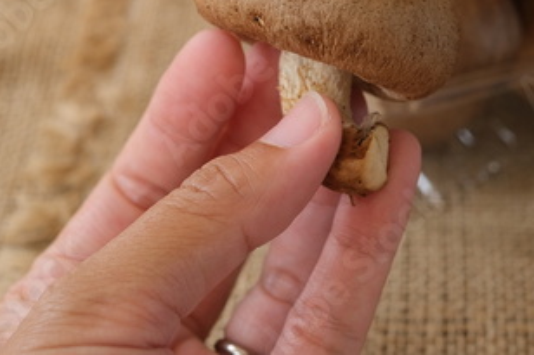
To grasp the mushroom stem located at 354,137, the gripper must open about 16 mm.
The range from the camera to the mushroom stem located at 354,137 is 268 mm.
